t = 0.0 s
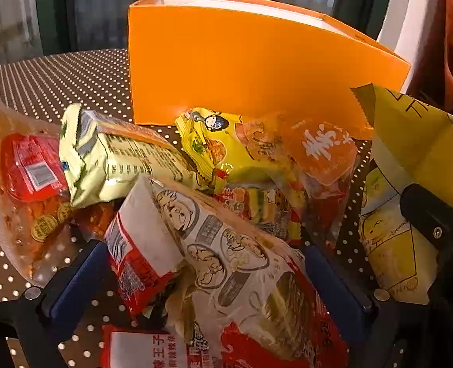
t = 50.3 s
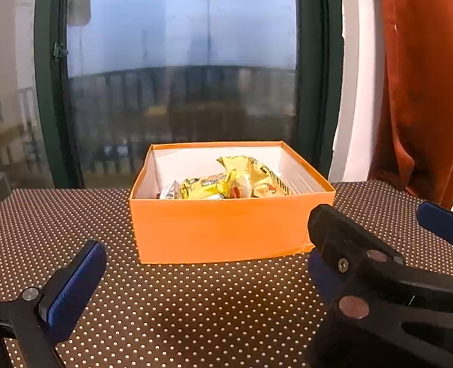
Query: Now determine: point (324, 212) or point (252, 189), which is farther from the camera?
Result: point (252, 189)
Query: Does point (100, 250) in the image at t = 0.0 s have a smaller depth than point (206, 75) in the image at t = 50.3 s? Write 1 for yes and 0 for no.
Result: 1
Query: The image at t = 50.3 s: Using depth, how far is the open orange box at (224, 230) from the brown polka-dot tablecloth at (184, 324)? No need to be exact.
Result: 0.14 m
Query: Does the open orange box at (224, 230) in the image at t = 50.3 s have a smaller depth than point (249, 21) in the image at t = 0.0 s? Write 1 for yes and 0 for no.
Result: 0
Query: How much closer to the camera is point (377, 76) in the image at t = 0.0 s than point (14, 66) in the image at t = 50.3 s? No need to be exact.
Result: 0.29 m
